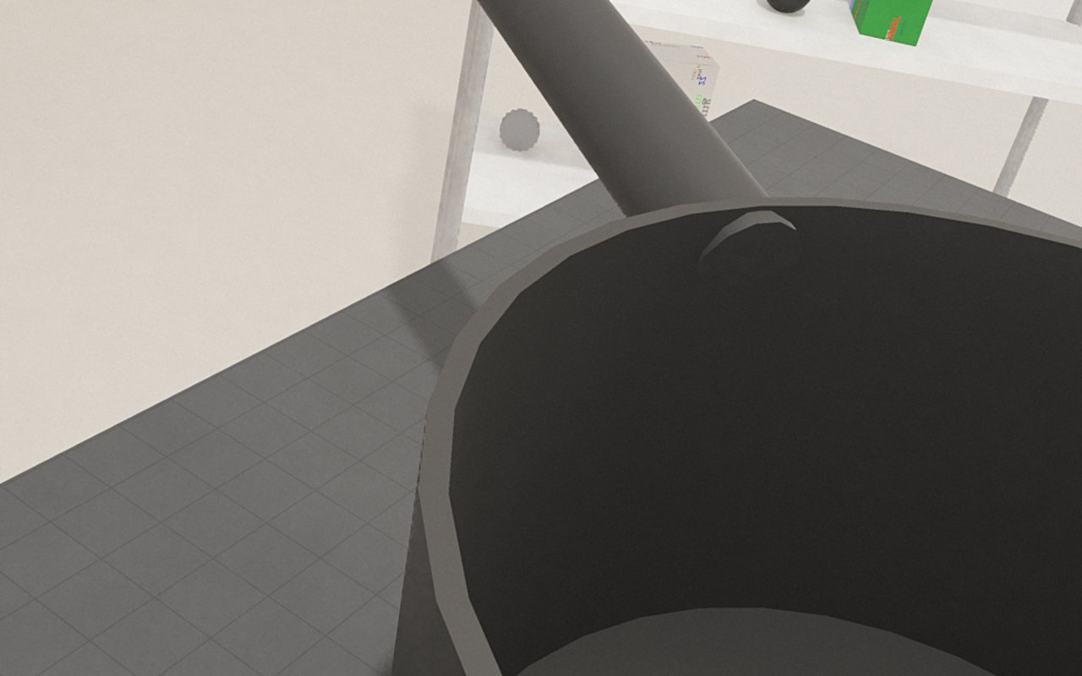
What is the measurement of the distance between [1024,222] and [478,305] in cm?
24.5

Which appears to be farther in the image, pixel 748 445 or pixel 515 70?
pixel 515 70

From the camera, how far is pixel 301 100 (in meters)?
2.73

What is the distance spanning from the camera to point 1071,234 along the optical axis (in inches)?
18.31

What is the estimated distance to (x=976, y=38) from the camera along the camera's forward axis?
4.329 ft

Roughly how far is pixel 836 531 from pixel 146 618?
0.13m

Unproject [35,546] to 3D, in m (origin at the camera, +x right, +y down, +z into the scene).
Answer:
(-0.097, 0.040, 0.231)

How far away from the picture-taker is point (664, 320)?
196 mm

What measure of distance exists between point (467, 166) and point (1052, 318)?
3.519 feet

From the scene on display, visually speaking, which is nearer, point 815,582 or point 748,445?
point 748,445

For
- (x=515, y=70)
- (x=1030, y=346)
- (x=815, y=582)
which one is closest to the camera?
(x=1030, y=346)

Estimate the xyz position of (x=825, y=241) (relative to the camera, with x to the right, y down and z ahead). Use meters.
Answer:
(0.048, -0.016, 0.203)

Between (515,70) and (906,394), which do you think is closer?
(906,394)

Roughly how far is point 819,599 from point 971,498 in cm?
3.8

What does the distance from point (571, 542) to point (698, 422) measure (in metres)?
0.03

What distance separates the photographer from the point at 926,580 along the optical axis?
24.2 centimetres

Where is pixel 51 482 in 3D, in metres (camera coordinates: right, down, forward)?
(-0.100, 0.030, 0.246)

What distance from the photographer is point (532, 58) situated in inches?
9.22

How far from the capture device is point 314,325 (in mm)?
313

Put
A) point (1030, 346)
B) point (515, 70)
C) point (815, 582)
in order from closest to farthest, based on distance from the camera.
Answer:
1. point (1030, 346)
2. point (815, 582)
3. point (515, 70)

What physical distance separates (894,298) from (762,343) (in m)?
0.03

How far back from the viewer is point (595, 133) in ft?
0.71

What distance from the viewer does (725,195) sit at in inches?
7.71
